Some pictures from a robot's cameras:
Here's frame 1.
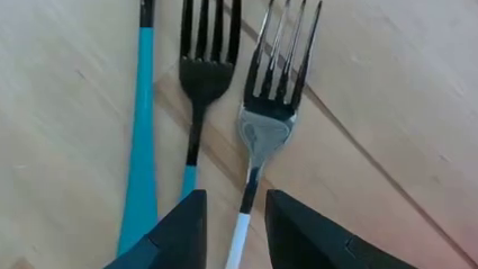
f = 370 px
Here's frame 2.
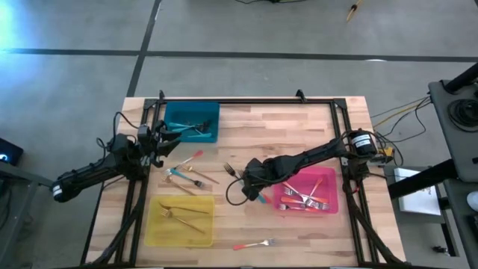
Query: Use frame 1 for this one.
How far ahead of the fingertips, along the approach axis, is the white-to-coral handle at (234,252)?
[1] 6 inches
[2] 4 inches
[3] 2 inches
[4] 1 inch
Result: [4] 1 inch
